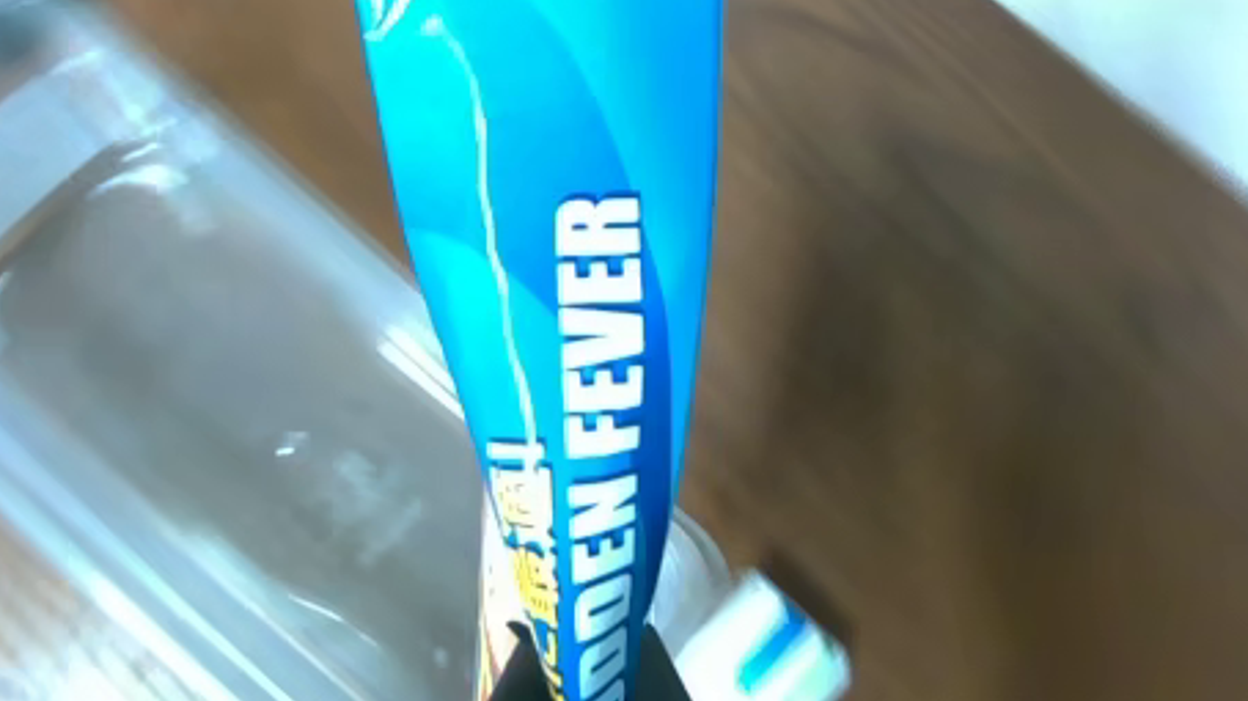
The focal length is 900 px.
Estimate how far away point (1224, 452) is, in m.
0.421
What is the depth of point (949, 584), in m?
0.390
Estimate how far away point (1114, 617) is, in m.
0.396
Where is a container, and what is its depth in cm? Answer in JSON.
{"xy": [37, 248], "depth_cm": 37.5}
